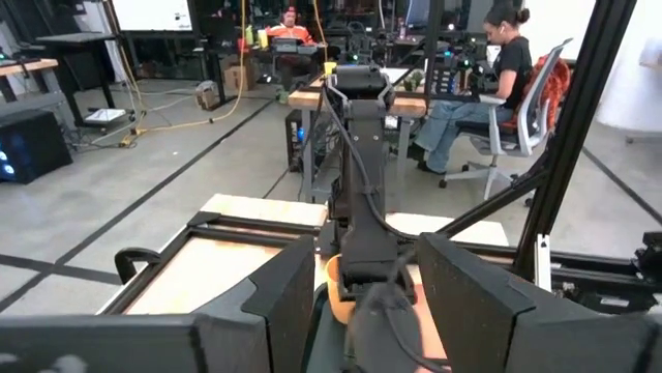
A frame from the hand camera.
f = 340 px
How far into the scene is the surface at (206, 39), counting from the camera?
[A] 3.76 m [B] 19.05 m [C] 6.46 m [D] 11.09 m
[A] 3.76 m
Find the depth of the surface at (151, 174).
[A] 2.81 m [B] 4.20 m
[A] 2.81 m
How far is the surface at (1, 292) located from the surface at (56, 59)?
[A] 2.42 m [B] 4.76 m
[A] 2.42 m
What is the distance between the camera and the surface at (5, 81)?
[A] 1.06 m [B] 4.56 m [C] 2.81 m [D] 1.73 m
[C] 2.81 m
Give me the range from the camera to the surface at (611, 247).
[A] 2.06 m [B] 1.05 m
[A] 2.06 m
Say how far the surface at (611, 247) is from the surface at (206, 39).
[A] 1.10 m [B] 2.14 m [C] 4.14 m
[C] 4.14 m
